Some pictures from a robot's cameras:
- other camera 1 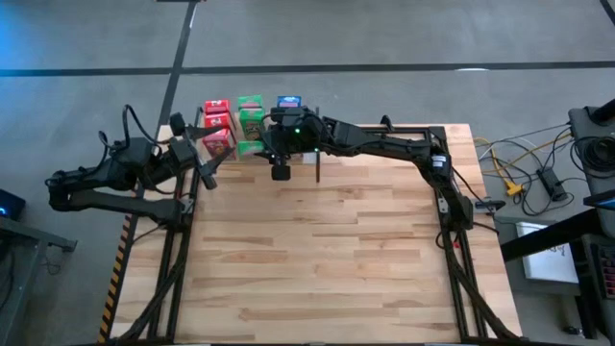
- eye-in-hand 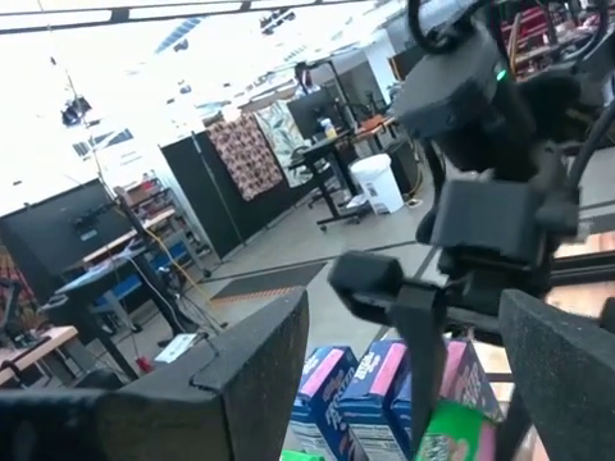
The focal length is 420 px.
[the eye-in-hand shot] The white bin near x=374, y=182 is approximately 1.2 feet in width.
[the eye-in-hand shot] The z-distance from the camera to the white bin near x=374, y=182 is 14.7 feet.
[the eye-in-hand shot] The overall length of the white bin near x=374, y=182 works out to 2.1 feet.
